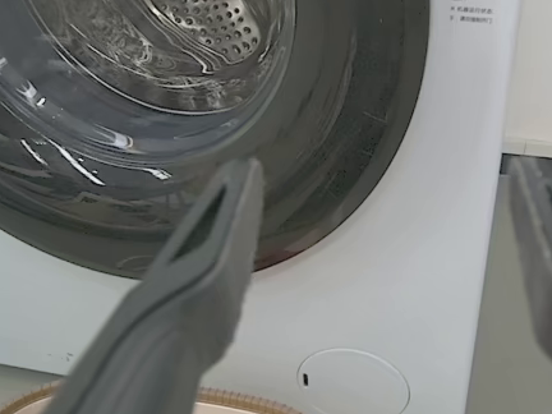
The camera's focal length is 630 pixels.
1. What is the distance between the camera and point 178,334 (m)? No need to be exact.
~0.09m.
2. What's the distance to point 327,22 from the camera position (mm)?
~418mm.
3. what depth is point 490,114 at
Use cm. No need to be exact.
~44cm.
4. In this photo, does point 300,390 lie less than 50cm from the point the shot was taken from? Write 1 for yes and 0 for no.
0
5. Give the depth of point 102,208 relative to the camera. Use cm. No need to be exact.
~57cm.
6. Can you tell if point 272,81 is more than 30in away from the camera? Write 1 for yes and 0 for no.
0
